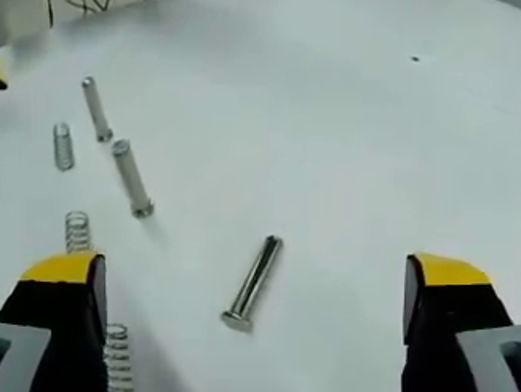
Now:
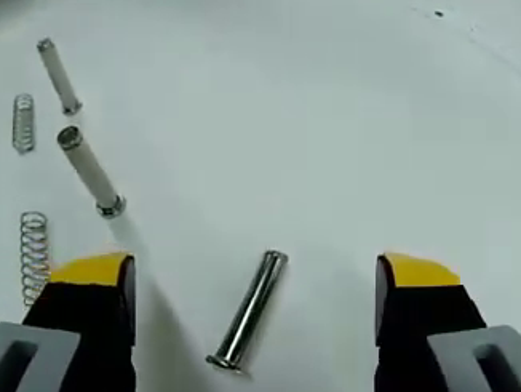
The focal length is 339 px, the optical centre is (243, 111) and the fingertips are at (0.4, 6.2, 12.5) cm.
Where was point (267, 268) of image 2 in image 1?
[268, 249]
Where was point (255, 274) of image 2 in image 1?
[259, 253]
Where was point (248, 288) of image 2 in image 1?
[254, 263]
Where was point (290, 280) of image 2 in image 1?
[286, 259]
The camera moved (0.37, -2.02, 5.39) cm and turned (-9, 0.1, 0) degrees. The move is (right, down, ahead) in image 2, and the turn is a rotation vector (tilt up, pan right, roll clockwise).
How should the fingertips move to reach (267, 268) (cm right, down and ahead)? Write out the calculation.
In image 1: (268, 249)
Lens distortion: noticeable, but triangulation still works here
Corrected for the turn = (268, 249) rotated by (9, -0.1, 0) degrees = (266, 190)
Parallax in y = 190 - 268 = -78 px
Pixels from centre = 190 - 111 = 79 px
Depth = (focal length * move down - pixels from centre * move ahead) / parallax = (339 * (-2.02) - 79 * 5.39) / (-78) = (-684.78 - 425.81) / (-78) = -1110.59 / (-78) = 14.2 cm
Right of the camera: about 1.1 cm
Down from the camera: about 7.1 cm
Offset = (right, down, depth) - fingertips = (1.1, 7.1, 14.2) - (0.4, 6.2, 12.5) = (0.7, 0.9, 1.7) cm
If I closed now, would that point be between the fingertips? no
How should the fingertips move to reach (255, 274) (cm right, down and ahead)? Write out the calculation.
In image 1: (259, 253)
Lens distortion: noticeable, but triangulation still works here
Corrected for the turn = (259, 253) rotated by (9, -0.1, 0) degrees = (258, 194)
Parallax in y = 194 - 274 = -80 px
Pixels from centre = 194 - 111 = 83 px
Depth = (focal length * move down - pixels from centre * move ahead) / parallax = (339 * (-2.02) - 83 * 5.39) / (-80) = (-684.78 - 447.37) / (-80) = -1132.15 / (-80) = 14.2 cm
Right of the camera: about 0.6 cm
Down from the camera: about 7.5 cm
Offset = (right, down, depth) - fingertips = (0.6, 7.5, 14.2) - (0.4, 6.2, 12.5) = (0.2, 1.3, 1.7) cm
If I closed now, would that point be between the fingertips? no
